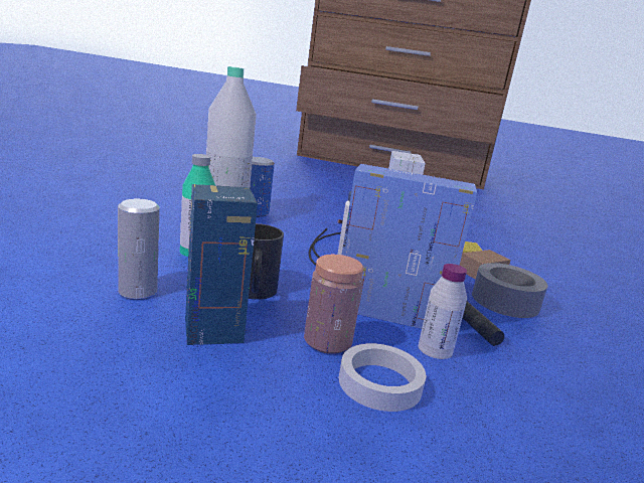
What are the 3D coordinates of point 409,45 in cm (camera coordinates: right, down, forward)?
(27.9, -62.7, 164.6)

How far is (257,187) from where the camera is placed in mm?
1107

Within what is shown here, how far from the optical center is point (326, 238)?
3.489 feet

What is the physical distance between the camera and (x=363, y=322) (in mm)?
748

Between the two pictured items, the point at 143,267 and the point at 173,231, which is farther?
the point at 173,231

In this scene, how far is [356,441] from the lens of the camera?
51.4 cm

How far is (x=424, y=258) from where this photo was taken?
718 mm

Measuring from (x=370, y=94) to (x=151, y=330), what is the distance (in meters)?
1.158

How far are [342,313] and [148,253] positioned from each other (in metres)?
0.280

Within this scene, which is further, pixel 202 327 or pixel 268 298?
pixel 268 298

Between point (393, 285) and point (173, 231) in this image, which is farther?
point (173, 231)

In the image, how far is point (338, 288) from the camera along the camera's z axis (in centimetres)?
61.9

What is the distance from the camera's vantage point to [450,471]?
0.493m

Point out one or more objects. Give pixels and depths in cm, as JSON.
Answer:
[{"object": "bottle", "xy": [231, 133], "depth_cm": 93.5}, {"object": "box", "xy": [219, 264], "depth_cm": 60.4}, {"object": "jar", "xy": [333, 303], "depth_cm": 62.7}]

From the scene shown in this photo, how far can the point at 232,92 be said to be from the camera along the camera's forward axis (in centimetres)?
92.8

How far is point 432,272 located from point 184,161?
3.376ft

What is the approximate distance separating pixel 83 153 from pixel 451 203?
1166 millimetres

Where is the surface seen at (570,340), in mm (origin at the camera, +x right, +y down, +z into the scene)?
(378, 151, 783)
